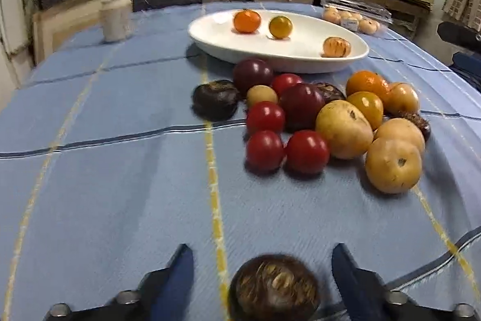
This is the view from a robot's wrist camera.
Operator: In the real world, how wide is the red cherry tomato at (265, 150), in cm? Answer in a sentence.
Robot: For the red cherry tomato at (265, 150), the width is 2.5 cm.
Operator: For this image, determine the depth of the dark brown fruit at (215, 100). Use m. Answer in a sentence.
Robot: The estimated depth of the dark brown fruit at (215, 100) from the camera is 0.199 m.
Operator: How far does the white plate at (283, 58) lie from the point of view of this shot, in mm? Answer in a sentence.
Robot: Looking through the camera, the white plate at (283, 58) is about 224 mm away.
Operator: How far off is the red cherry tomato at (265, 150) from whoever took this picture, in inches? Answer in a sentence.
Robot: The estimated depth of the red cherry tomato at (265, 150) from the camera is 6.2 in.
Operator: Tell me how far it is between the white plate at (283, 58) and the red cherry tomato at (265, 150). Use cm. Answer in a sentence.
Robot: A straight line from the white plate at (283, 58) to the red cherry tomato at (265, 150) would be 12.2 cm long.
